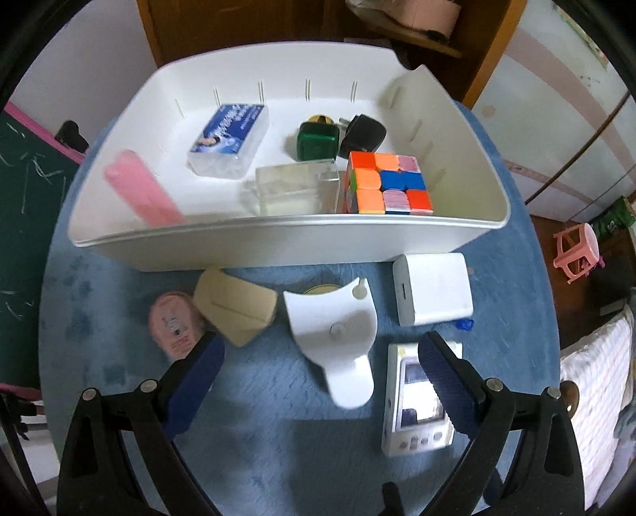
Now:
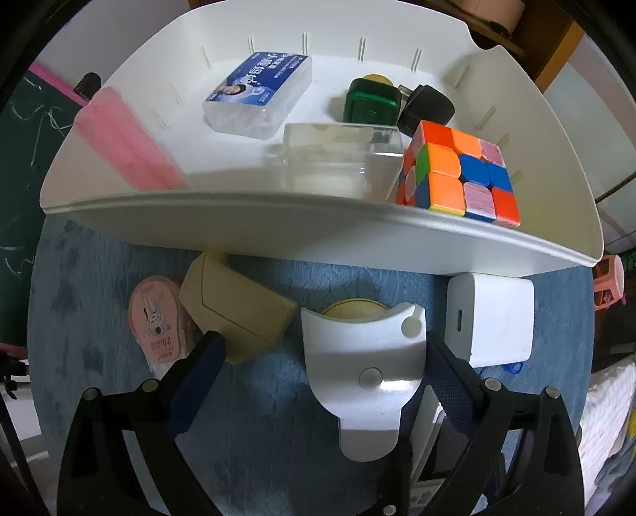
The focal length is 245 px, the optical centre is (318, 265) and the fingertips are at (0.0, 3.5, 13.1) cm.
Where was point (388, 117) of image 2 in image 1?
[330, 149]
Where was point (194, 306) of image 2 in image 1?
[205, 307]
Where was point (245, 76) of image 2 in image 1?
[218, 129]
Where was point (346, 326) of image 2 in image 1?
[314, 297]
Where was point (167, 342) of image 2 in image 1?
[186, 340]
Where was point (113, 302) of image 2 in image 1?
[132, 319]
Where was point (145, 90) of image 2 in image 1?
[137, 143]
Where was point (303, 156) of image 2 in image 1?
[270, 189]
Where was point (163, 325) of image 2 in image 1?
[181, 328]
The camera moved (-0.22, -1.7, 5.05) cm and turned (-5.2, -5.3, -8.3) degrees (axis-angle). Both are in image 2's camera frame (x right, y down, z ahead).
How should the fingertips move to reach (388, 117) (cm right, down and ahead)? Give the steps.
In image 1: (330, 149)
Lens distortion: too large to triangulate
Estimated depth ≈ 14.0 cm
Right of the camera ≈ 4.8 cm
Down from the camera ≈ -10.1 cm
Offset = (right, down, depth) − fingertips = (4.8, -10.1, 14.0) − (0.0, 3.5, 13.1) = (4.8, -13.6, 0.9) cm
Between the fingers? no
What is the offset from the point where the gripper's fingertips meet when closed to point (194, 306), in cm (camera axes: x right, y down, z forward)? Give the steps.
In image 1: (205, 307)
Lens distortion: large, but it mostly cancels out here
With the camera's turn undone = (205, 307) rotated by (5.2, 5.3, 8.3) degrees = (229, 269)
Disparity in y = 269 − 306 = -37 px
Pixels from centre = 269 − 265 = 4 px
Depth = (focal length × move down − pixels from centre × move ahead) / disparity = (245 × (-1.7) − 4 × 5.05) / (-37) = (-416.5 − 20.2) / (-37) = -436.7 / (-37) = 11.8 cm
Right of the camera ≈ -6.6 cm
Down from the camera ≈ 2.2 cm
Offset = (right, down, depth) − fingertips = (-6.6, 2.2, 11.8) − (0.0, 3.5, 13.1) = (-6.6, -1.3, -1.3) cm
Between the fingers? no
